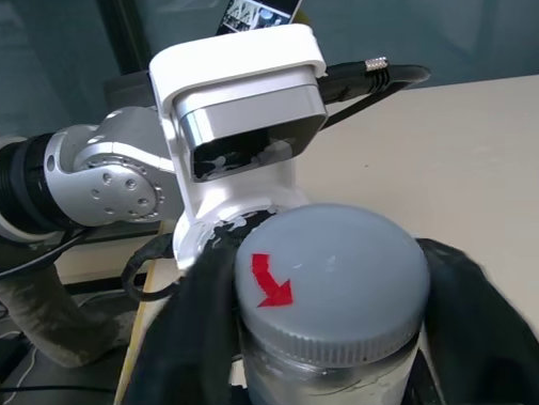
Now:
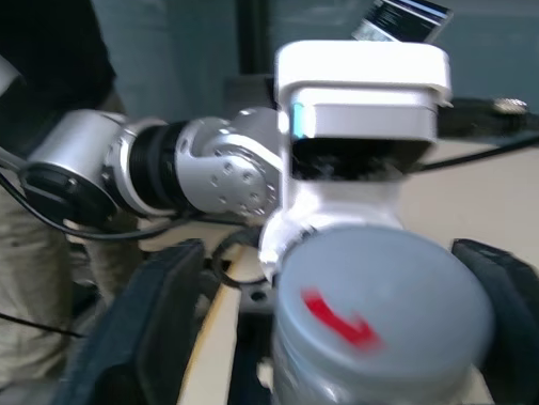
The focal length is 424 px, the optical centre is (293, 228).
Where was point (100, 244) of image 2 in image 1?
[13, 288]
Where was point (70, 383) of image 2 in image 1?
on the gripper
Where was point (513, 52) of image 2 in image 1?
[387, 5]
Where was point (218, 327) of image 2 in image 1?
hidden
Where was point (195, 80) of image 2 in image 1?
[78, 93]
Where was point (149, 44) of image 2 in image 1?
[15, 63]
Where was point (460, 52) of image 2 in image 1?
[338, 14]
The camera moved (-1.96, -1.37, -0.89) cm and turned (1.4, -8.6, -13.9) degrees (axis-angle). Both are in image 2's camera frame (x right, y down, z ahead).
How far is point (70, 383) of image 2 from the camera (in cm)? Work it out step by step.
In image 1: it moves with the camera, so can't triangulate
Estimated depth: about 7.1 cm
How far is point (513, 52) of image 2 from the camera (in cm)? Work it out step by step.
In image 1: (387, 5)
Lens distortion: small
With the camera's turn undone = (387, 5) rotated by (-1.4, 8.6, 13.9) degrees = (507, 44)
Shift in y = 44 - 52 = -8 px, too small to triangulate
Estimated depth: about 87.9 cm
